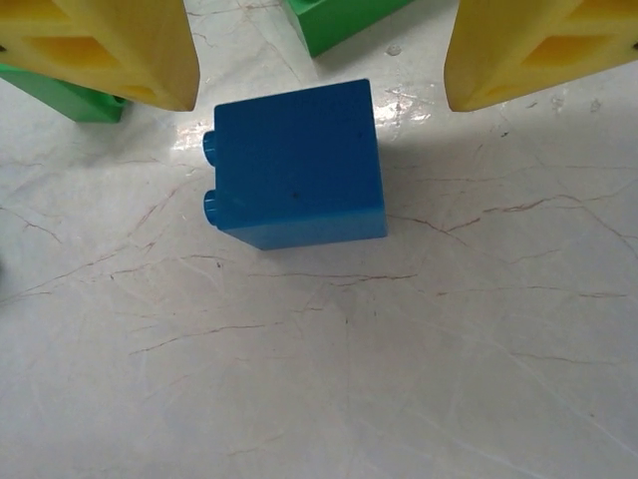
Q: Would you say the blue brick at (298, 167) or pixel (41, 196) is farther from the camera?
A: pixel (41, 196)
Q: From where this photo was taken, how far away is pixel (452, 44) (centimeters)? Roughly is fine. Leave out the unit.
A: 9
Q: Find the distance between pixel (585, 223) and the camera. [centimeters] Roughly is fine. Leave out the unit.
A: 10
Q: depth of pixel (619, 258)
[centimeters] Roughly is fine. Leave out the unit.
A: 10
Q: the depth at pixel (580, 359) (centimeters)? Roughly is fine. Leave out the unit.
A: 10
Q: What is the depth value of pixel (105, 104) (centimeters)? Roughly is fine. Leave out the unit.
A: 13
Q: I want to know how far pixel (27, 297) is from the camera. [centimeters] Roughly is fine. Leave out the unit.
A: 13
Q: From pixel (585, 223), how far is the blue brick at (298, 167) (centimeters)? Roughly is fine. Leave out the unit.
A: 8
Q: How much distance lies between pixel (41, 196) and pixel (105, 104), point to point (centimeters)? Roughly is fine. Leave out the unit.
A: 4
